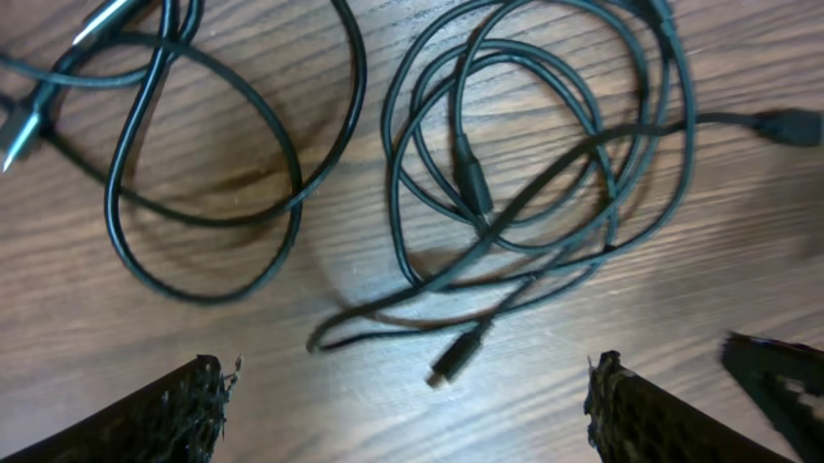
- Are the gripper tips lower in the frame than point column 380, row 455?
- No.
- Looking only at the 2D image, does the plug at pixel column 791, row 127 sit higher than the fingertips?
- Yes.
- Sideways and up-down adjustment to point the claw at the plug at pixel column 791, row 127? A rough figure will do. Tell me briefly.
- Shift 0.19 meters to the right and 0.03 meters up.
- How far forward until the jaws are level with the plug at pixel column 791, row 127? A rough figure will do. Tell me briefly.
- Estimated 0.13 meters.
